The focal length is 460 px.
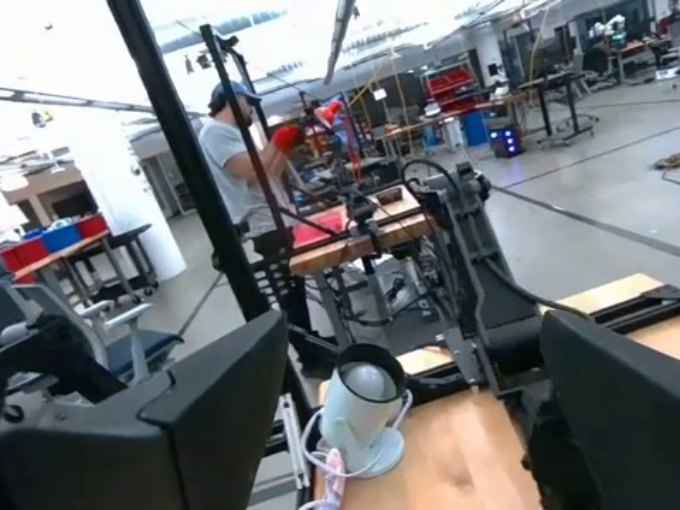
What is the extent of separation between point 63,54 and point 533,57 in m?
5.025

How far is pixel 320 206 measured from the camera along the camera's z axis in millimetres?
2921

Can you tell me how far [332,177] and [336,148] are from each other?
204 millimetres

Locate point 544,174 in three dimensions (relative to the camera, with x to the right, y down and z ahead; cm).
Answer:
(231.6, -90.4, 502.2)

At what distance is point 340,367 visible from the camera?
0.703 metres

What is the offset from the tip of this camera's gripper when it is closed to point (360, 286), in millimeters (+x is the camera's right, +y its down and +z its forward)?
(137, 215, 3268)

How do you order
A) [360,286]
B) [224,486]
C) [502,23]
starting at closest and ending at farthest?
[224,486] → [360,286] → [502,23]

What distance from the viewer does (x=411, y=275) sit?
3.088 metres

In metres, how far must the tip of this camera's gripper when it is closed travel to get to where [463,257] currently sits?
0.414

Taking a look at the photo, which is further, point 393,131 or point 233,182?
point 393,131

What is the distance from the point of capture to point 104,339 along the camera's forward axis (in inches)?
103.01

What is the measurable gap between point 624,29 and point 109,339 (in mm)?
6146

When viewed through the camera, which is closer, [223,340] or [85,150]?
[223,340]

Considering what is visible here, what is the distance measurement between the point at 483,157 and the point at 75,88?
492.9 cm

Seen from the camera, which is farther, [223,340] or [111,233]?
[111,233]

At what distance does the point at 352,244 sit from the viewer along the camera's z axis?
205.4 centimetres

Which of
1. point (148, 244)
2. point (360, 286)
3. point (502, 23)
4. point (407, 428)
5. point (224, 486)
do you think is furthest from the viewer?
point (148, 244)

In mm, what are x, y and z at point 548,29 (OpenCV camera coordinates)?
(2520, -2726, 5317)

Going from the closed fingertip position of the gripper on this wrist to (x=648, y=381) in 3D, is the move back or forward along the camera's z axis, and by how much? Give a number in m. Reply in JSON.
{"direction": "back", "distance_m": 0.040}

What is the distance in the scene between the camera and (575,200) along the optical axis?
4.052m

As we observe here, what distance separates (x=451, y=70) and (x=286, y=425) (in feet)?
18.019

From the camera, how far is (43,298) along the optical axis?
2405 mm

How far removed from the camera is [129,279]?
5689 millimetres

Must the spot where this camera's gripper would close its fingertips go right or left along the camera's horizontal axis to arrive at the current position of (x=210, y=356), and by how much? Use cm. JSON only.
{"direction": "left", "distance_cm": 4.2}

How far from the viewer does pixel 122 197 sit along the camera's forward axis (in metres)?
5.586

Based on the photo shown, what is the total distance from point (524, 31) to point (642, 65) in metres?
1.570

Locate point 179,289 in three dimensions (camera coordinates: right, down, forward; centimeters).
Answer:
(-186.7, 40.6, 556.6)
